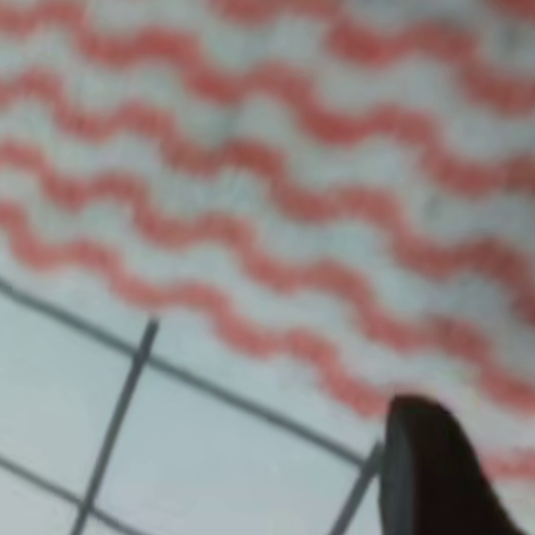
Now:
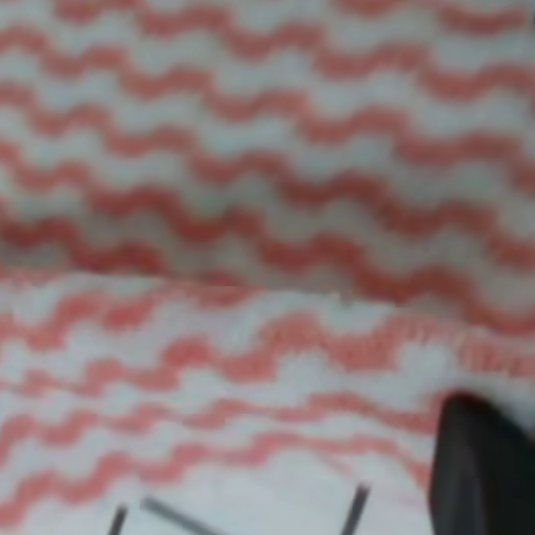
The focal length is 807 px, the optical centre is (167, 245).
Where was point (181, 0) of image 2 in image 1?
out of view
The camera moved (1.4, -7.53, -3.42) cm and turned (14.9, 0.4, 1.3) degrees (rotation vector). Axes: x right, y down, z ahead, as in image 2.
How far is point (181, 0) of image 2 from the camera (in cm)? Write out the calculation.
In image 1: out of view, so can't triangulate
Estimated depth: about 18.1 cm
